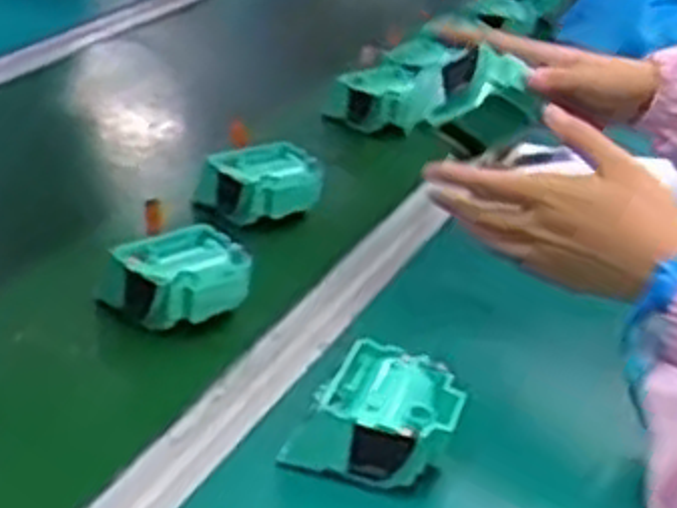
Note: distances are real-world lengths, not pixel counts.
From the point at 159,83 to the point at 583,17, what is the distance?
48.1cm

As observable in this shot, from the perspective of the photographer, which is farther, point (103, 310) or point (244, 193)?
point (244, 193)

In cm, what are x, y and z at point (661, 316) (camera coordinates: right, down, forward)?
(16.8, 3.2, 67.3)

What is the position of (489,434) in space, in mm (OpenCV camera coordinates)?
(85, 102, 728)

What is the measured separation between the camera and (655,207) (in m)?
0.705

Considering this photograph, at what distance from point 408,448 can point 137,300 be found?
8.69 inches

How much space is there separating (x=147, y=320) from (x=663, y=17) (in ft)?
2.453

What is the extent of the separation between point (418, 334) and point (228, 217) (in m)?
0.200

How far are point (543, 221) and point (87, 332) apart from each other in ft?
0.954

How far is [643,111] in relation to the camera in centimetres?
90.8

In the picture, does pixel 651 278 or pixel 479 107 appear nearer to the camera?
pixel 651 278

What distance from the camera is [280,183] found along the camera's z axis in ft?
2.998

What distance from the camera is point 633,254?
2.299ft

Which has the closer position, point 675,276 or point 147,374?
point 675,276

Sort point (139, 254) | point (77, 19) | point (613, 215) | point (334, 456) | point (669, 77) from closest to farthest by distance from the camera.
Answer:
point (334, 456) → point (613, 215) → point (139, 254) → point (669, 77) → point (77, 19)

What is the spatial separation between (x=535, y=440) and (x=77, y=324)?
288 millimetres

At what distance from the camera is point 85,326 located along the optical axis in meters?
0.799

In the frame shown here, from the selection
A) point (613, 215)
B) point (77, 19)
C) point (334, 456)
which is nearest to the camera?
point (334, 456)

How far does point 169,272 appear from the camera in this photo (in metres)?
0.769

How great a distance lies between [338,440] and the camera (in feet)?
2.065

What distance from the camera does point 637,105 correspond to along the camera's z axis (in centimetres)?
90.1

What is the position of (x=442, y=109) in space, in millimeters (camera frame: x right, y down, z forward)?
(70, -98, 857)

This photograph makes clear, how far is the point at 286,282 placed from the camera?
947mm
